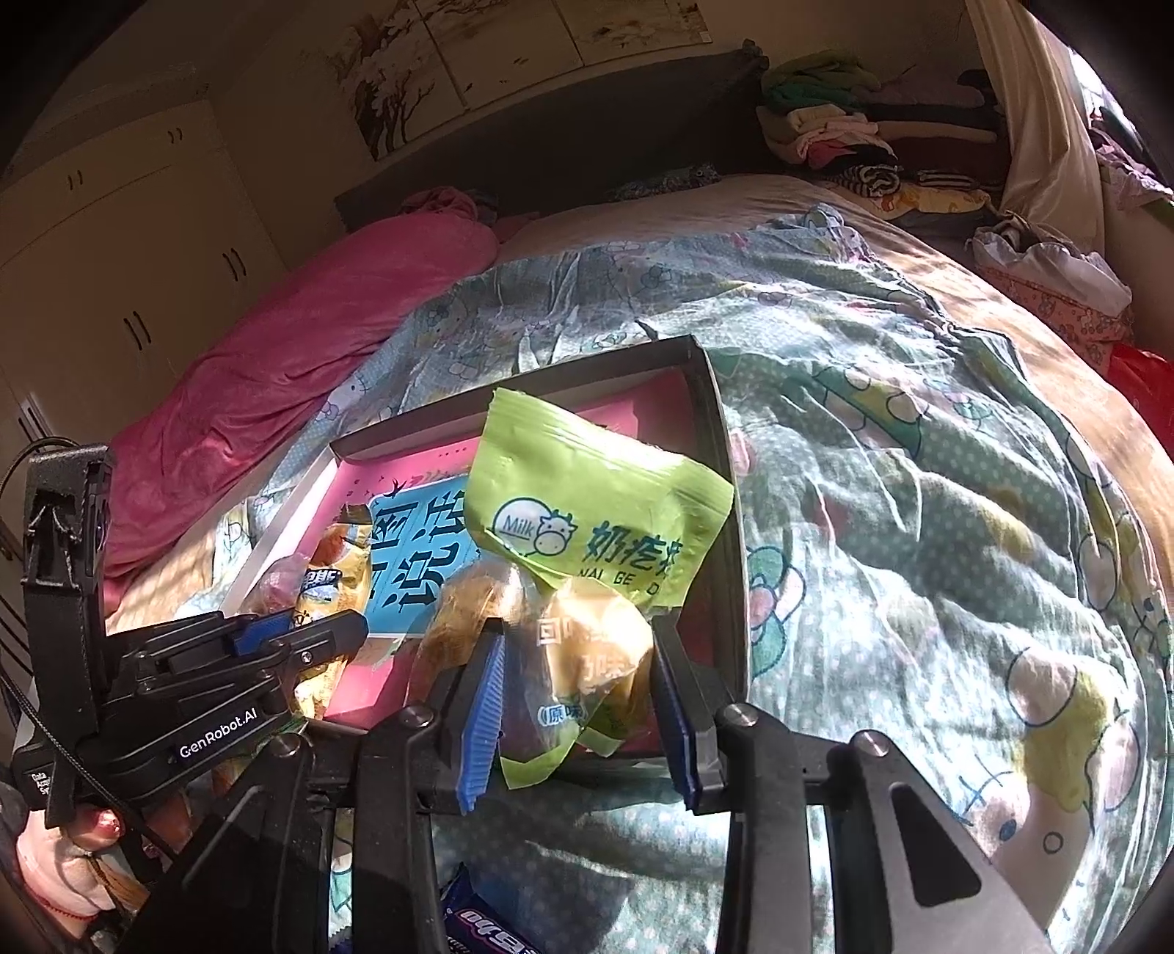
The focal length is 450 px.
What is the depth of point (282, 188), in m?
1.755
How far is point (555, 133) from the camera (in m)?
1.437
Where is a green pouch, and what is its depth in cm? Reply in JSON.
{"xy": [564, 494], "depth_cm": 12.2}
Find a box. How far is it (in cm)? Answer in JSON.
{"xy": [654, 392], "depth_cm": 25.5}
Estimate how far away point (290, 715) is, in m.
0.122
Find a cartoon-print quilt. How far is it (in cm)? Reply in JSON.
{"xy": [955, 591], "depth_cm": 12.6}
